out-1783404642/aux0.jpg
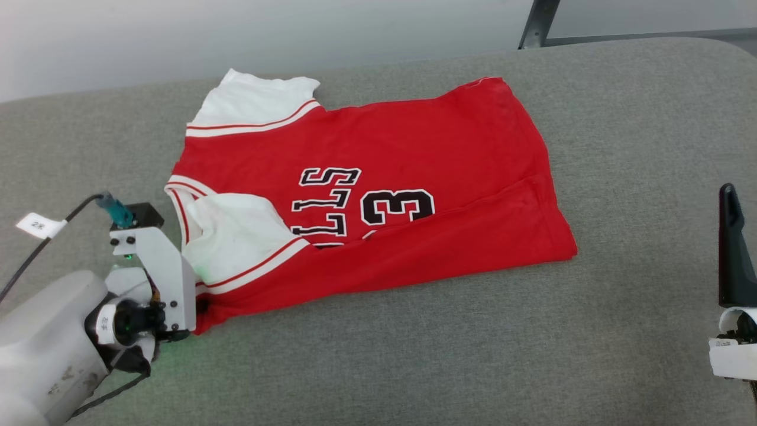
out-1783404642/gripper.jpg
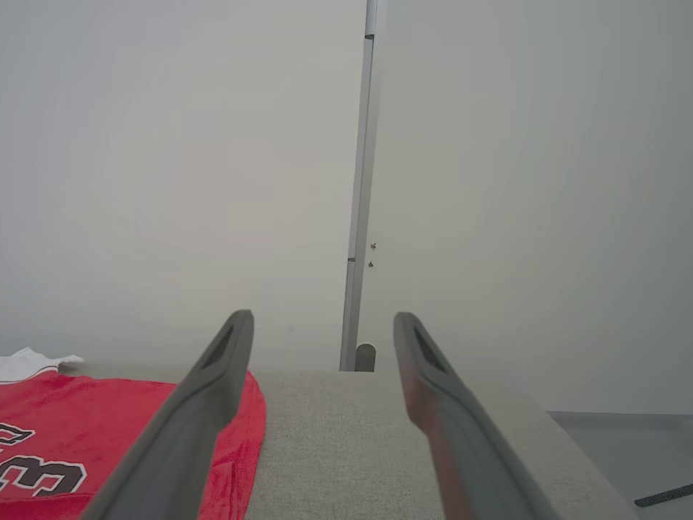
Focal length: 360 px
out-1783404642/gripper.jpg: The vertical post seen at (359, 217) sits 60.1 centimetres from the camera.
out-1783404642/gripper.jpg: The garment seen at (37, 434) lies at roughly 30.9 centimetres from the camera.
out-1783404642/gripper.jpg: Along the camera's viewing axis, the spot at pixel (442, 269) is 67.7 centimetres out.
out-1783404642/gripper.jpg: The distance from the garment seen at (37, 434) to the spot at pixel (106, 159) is 41.3 centimetres.
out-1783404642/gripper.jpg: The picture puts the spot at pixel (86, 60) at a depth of 49.1 centimetres.
